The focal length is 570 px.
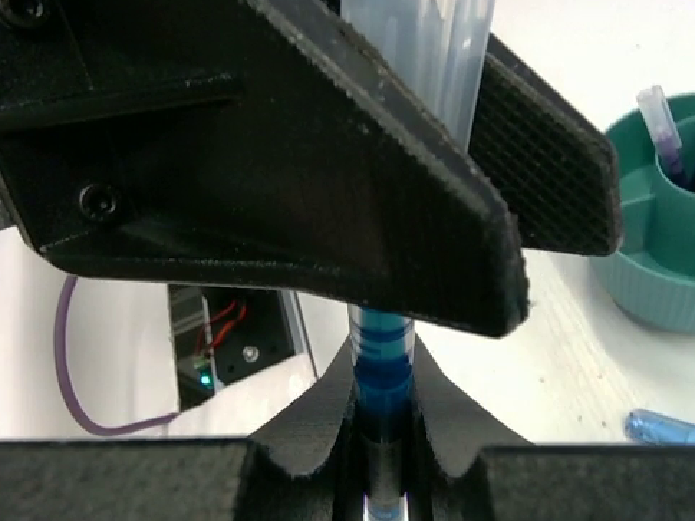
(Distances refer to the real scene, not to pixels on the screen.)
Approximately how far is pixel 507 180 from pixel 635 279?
1.003ft

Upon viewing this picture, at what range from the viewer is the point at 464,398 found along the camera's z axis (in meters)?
0.092

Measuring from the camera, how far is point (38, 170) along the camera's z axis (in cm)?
8.7

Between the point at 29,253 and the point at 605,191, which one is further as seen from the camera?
the point at 29,253

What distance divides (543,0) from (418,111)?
2.090 feet

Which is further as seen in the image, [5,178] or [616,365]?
[616,365]

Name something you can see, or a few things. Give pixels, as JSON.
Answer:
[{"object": "loose blue pen", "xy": [682, 428]}]

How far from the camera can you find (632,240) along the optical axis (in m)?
0.370

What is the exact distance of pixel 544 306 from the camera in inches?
16.76

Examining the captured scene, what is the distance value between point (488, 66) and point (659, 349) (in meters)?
0.382

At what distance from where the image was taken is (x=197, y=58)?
64 mm

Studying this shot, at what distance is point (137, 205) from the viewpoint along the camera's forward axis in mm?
92

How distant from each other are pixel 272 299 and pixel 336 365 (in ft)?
1.338

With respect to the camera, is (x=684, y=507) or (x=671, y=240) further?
(x=671, y=240)

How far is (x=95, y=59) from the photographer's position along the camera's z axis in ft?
0.268

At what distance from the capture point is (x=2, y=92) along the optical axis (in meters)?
0.083

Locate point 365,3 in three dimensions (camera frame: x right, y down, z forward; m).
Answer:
(0.002, -0.031, 0.068)

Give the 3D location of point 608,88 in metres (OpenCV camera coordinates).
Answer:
(0.242, -0.160, 0.506)
